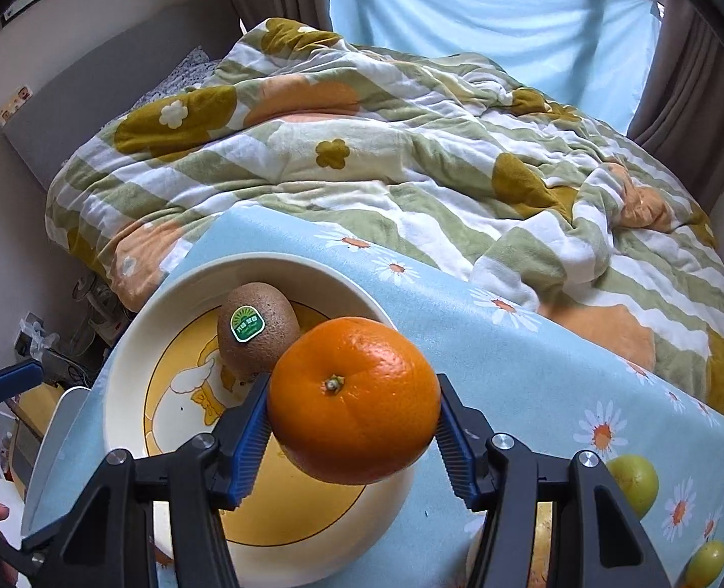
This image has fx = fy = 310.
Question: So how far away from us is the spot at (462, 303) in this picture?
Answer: around 20.9 cm

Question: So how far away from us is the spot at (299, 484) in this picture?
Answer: around 14.8 cm

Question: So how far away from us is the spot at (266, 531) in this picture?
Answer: around 13.2 cm

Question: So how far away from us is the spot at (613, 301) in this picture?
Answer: around 38.3 cm

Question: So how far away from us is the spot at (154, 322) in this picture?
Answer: around 18.0 cm

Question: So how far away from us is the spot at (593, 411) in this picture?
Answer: around 16.1 cm

